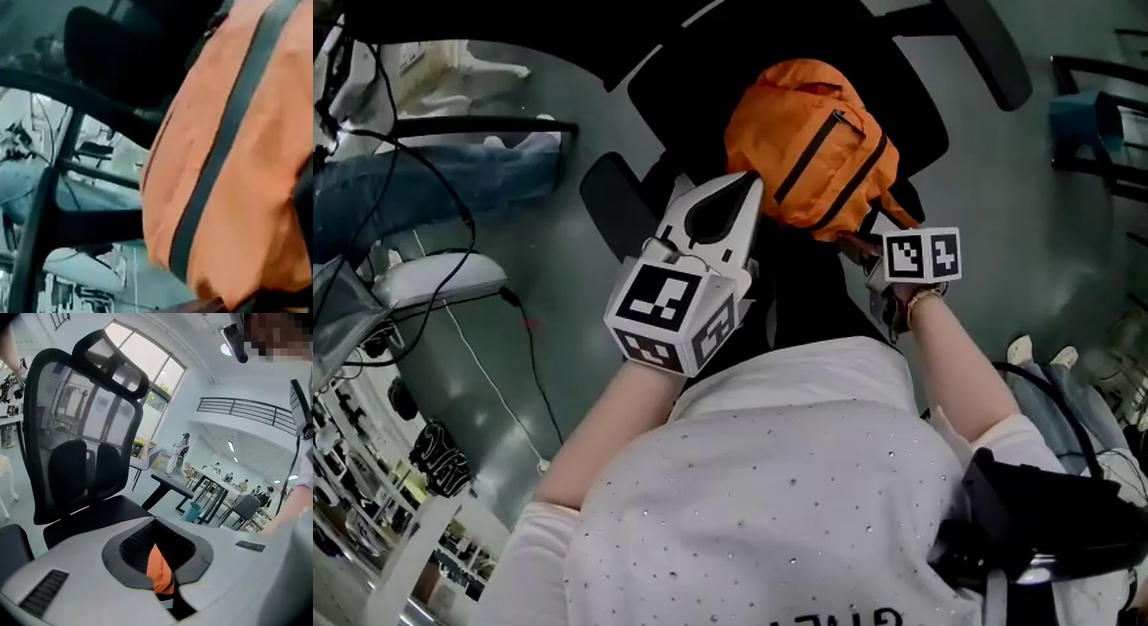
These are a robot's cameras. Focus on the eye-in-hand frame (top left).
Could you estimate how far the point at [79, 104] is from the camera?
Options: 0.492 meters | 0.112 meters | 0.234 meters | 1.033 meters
0.492 meters
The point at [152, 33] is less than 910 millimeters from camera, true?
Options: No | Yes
Yes
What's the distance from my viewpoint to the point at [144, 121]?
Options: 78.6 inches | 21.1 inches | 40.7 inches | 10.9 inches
21.1 inches
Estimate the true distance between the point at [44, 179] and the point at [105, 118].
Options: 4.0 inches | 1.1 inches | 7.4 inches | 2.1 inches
7.4 inches
